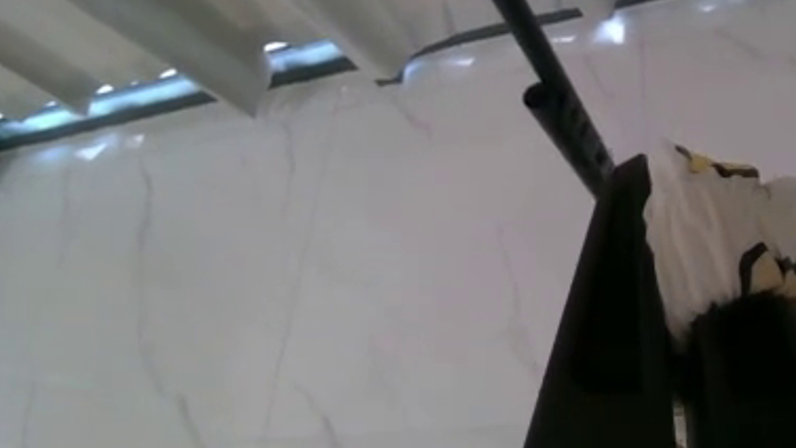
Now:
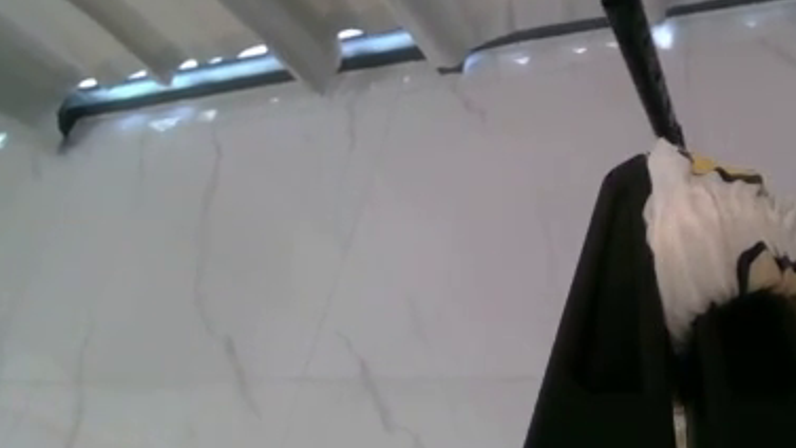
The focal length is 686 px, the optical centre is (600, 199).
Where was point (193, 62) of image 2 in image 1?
[109, 87]
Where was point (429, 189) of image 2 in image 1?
[378, 218]
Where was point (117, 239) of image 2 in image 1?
[50, 291]
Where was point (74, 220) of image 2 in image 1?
[2, 271]
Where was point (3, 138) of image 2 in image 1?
out of view
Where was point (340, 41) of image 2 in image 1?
[268, 54]
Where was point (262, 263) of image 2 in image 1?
[208, 310]
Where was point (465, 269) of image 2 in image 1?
[423, 307]
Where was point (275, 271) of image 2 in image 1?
[222, 319]
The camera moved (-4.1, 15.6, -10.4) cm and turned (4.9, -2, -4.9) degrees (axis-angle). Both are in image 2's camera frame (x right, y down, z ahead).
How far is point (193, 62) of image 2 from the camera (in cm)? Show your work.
Match in image 1: (109, 87)
Lens distortion: too large to triangulate
Depth by eye ≈ 209.2 cm
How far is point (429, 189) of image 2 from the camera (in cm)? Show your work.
Match in image 1: (378, 218)
Lens distortion: small
Without the rotation = (378, 218) rotated by (-4.9, 2, 4.9) degrees = (400, 258)
Shift in y = 258 − 189 = 69 px
Pixels from centre = 258 − 199 = 59 px
Depth = (focal length × move down − pixels from centre × move ahead) / shift = (686 × 15.6 − 59 × (-10.4)) / 69 = (10701.6 − (-613.6)) / 69 = 11315.2 / 69 = 164.0 cm
